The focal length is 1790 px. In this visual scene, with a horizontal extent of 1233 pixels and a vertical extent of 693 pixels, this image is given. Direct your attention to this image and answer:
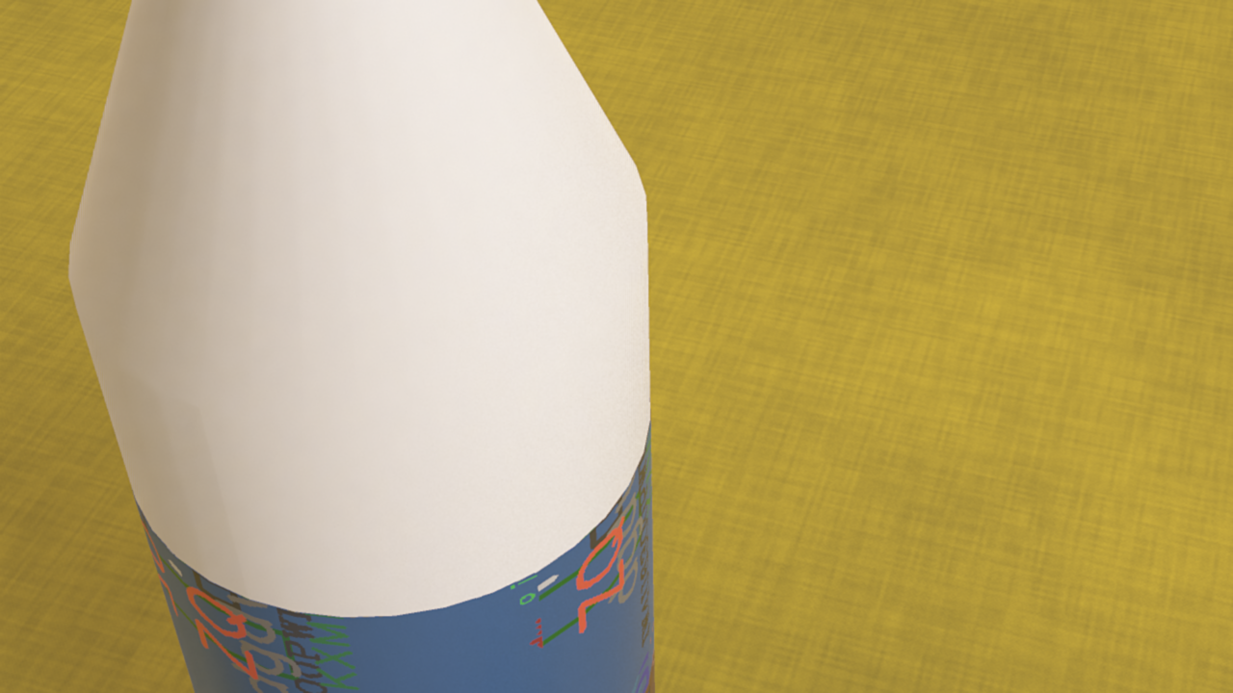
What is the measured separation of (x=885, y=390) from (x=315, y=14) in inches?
11.96

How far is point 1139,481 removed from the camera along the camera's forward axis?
17.70 inches

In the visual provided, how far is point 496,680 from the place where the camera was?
0.250 metres

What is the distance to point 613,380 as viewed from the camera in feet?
0.762

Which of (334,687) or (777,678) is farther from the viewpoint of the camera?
(777,678)

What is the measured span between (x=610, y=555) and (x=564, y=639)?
14 mm

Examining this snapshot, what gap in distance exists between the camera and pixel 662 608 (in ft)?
1.390

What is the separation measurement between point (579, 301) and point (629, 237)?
0.047 feet

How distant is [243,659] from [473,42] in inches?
3.84

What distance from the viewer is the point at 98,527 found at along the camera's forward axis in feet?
1.465

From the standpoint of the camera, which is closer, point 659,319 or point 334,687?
point 334,687

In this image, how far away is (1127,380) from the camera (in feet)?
1.561

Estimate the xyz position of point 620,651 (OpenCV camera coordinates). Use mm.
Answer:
(1, 46, 271)

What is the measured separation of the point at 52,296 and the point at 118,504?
0.087 meters

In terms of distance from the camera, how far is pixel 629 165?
9.36 inches

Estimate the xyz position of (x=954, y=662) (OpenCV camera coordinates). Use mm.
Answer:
(77, 72, 410)

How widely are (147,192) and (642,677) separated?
0.121 metres

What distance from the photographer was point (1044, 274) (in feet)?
1.665

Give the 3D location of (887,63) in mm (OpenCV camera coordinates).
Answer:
(88, -93, 585)

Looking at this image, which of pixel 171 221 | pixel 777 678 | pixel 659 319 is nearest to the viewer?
pixel 171 221

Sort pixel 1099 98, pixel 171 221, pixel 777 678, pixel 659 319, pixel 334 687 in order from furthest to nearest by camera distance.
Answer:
pixel 1099 98
pixel 659 319
pixel 777 678
pixel 334 687
pixel 171 221

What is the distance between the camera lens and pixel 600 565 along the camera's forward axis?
251mm
